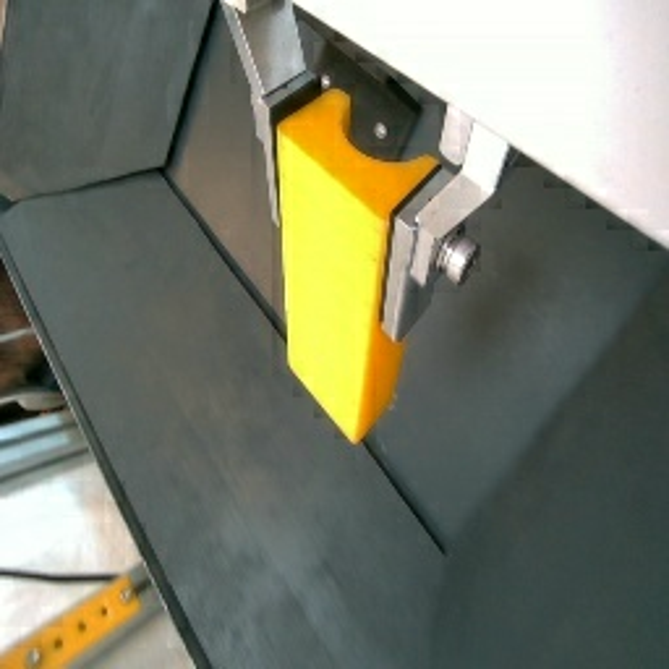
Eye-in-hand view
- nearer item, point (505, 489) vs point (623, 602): point (623, 602)
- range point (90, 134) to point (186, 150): 0.126 metres
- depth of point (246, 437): 0.416 metres
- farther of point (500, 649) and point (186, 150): point (186, 150)
